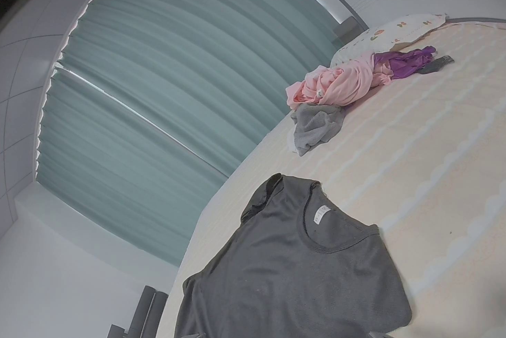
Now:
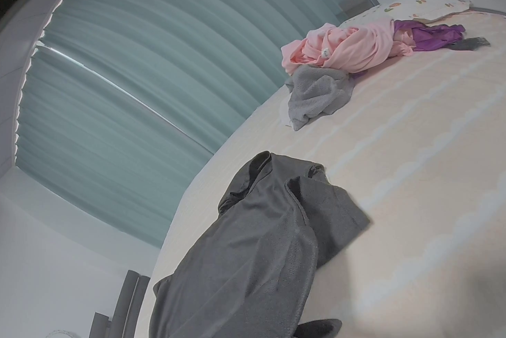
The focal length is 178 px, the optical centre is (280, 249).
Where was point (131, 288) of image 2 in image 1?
[147, 303]
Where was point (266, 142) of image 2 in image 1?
[277, 165]
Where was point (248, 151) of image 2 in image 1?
[262, 173]
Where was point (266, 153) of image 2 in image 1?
[278, 175]
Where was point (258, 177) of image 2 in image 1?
[273, 193]
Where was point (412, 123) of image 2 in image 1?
[379, 145]
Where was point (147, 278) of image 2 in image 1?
[165, 294]
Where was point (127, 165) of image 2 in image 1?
[146, 187]
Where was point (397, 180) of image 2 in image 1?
[365, 186]
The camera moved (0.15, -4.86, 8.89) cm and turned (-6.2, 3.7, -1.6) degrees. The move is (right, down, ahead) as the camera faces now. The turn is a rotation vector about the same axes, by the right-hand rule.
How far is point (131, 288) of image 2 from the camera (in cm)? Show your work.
Same point in image 1: (147, 303)
Lens distortion: too large to triangulate
Depth by eye ≈ 175.3 cm
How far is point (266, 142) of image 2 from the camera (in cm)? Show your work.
Same point in image 1: (277, 165)
Lens distortion: too large to triangulate
Depth by eye ≈ 43.3 cm
